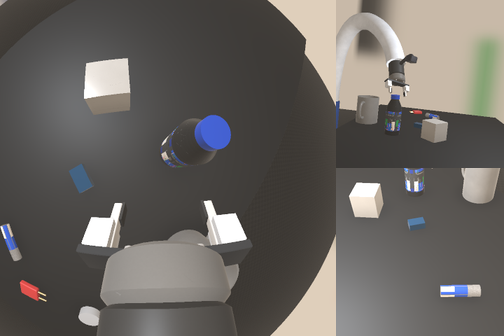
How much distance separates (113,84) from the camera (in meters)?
0.180

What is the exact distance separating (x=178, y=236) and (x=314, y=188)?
269.0 cm

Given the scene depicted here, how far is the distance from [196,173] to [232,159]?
0.256ft

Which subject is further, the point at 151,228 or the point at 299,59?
the point at 299,59

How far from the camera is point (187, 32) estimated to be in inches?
11.00

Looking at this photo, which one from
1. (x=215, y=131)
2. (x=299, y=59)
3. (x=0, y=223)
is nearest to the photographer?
(x=215, y=131)

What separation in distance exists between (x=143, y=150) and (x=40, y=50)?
33.0cm

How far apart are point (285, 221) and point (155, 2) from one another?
2204 millimetres

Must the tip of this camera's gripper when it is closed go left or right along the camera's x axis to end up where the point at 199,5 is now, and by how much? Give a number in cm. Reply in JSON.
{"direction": "right", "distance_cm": 10.7}

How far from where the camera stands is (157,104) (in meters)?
0.255

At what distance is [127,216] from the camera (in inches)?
9.31

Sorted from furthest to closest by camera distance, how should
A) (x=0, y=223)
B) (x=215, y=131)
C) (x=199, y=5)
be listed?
(x=199, y=5) → (x=0, y=223) → (x=215, y=131)

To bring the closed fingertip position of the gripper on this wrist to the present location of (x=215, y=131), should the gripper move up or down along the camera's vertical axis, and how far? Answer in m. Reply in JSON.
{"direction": "up", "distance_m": 0.060}

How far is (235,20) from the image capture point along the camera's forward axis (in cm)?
32.7

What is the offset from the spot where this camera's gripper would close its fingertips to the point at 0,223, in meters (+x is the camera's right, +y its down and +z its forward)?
(-0.320, 0.080, 0.050)

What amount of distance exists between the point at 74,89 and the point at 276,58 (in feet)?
1.897

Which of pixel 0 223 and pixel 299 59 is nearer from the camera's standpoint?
pixel 0 223

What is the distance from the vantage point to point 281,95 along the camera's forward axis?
13.36 inches

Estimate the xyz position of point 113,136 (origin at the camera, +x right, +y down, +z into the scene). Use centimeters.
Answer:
(-8.5, -5.0, 23.6)

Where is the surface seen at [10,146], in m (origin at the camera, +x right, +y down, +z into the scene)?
(-0.287, -0.039, 0.188)

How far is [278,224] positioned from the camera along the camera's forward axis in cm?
147.2

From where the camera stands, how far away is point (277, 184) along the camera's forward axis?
58.04 inches

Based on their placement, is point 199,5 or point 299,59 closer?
point 199,5

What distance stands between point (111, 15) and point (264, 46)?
18.19 inches

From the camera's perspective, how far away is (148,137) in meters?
0.249

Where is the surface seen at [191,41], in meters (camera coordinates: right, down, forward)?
(0.055, -0.284, 0.280)

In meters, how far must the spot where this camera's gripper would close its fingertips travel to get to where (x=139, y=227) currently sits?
0.140
